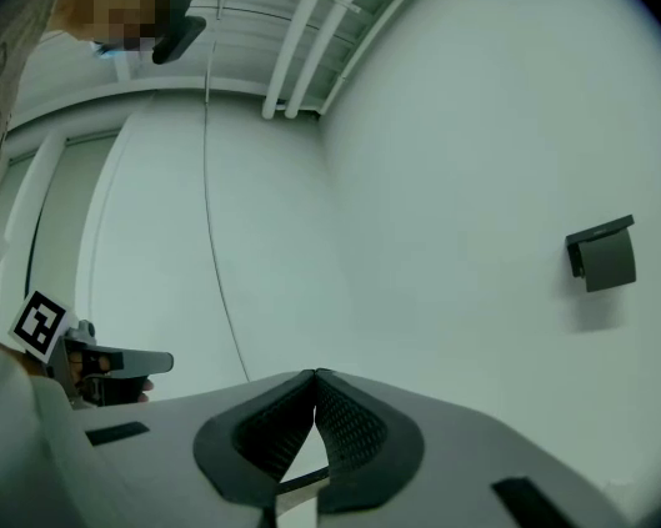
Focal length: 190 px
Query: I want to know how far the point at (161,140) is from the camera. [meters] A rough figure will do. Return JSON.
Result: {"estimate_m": 0.88}
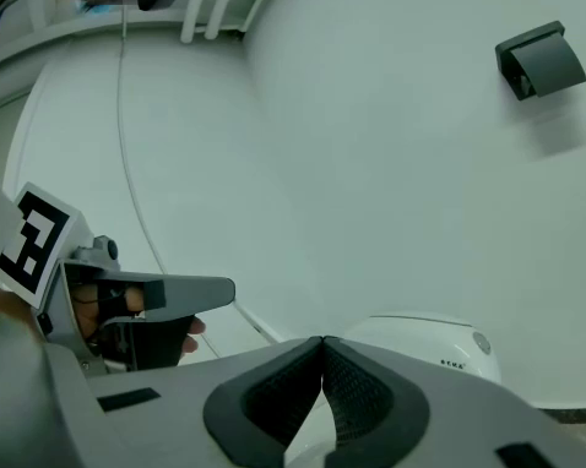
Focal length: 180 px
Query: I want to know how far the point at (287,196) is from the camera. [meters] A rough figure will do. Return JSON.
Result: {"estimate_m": 1.10}
